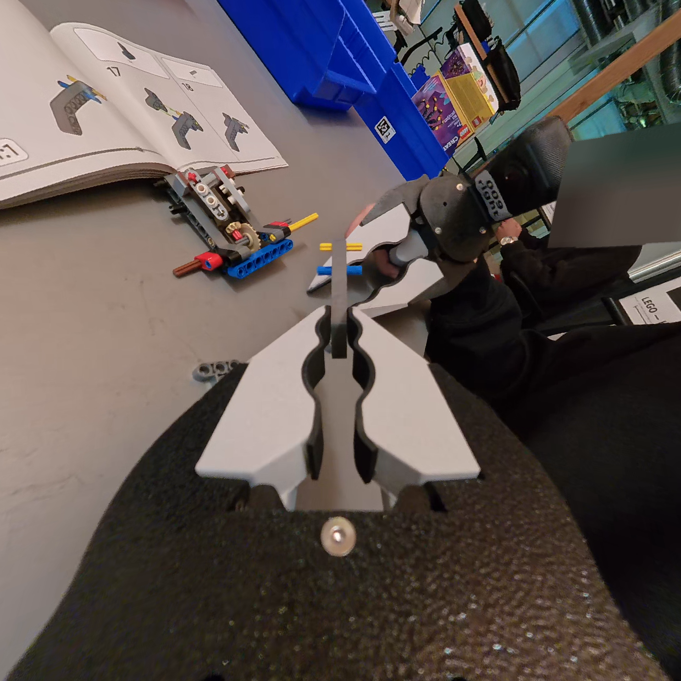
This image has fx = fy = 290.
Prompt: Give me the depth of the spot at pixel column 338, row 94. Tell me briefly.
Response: Maybe 38.1 cm.

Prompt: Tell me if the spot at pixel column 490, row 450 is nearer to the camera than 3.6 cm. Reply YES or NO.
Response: NO

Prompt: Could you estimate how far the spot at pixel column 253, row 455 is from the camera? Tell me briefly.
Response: Its depth is about 6.8 cm.

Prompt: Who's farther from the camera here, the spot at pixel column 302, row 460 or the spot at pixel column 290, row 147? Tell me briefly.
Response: Farther: the spot at pixel column 290, row 147

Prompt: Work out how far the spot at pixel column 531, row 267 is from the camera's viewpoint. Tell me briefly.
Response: Around 114.6 cm.

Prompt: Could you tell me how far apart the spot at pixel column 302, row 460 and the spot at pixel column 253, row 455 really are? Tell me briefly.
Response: Approximately 1.2 cm.

